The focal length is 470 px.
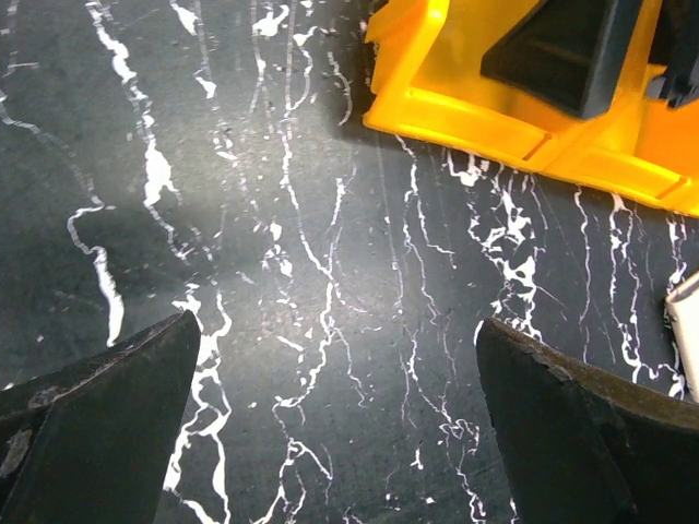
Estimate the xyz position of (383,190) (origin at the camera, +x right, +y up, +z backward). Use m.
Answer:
(0.021, 0.043, -0.288)

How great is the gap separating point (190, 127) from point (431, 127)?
126 mm

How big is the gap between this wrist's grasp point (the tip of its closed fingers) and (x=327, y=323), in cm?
13.6

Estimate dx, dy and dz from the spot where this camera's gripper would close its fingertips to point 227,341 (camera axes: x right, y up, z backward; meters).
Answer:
(-0.063, -0.025, -0.114)

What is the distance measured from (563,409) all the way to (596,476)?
14 millimetres

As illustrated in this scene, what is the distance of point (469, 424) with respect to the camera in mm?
334

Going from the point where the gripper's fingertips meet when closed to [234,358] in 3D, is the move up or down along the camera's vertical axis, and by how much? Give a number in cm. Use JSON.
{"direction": "down", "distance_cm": 3.5}

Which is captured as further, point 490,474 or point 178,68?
point 490,474

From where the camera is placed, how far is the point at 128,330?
0.796 ft

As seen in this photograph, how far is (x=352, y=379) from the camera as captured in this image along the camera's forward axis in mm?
295

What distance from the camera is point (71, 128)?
0.730 feet

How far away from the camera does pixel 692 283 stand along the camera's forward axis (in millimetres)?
401

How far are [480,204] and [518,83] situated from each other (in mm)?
90

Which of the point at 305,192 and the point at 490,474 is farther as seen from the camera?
the point at 490,474

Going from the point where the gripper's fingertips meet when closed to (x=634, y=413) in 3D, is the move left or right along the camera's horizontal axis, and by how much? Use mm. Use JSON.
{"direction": "right", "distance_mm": 49}

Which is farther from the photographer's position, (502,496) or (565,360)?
(502,496)

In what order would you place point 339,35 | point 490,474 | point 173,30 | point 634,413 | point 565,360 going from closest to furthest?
point 634,413 < point 565,360 < point 173,30 < point 339,35 < point 490,474

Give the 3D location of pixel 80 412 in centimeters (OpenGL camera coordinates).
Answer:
(-4.7, -2.6, -8.1)

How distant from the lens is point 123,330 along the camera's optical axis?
24.2 centimetres

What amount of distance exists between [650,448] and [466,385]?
0.273 metres

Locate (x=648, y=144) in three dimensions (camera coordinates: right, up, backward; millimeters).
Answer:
(211, 83, -336)

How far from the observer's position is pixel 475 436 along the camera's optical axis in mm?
338

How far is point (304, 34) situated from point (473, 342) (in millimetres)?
222

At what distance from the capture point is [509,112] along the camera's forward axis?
12.16 inches

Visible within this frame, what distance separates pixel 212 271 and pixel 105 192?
0.216 ft

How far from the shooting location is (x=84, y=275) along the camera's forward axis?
23.2 centimetres

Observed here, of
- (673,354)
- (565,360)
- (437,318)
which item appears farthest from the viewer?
(673,354)
